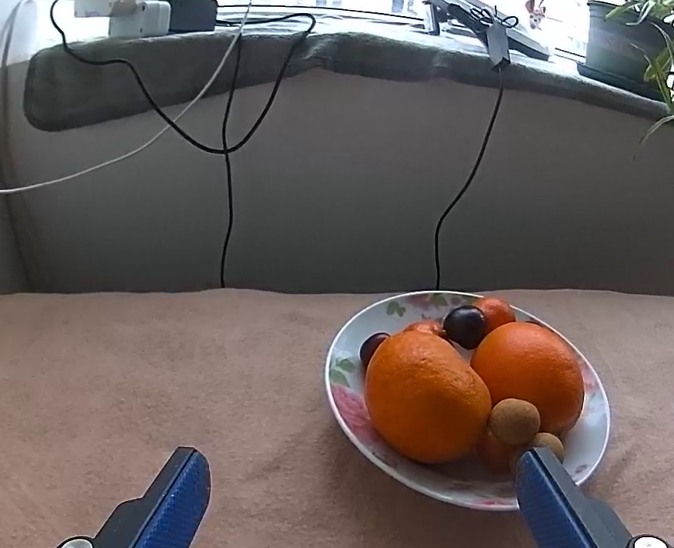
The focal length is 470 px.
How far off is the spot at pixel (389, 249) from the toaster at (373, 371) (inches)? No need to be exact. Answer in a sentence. No toaster in view, so I can't say.
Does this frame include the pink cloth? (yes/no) Yes.
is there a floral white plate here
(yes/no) Yes.
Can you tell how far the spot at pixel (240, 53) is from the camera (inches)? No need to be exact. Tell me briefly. 16 in or so.
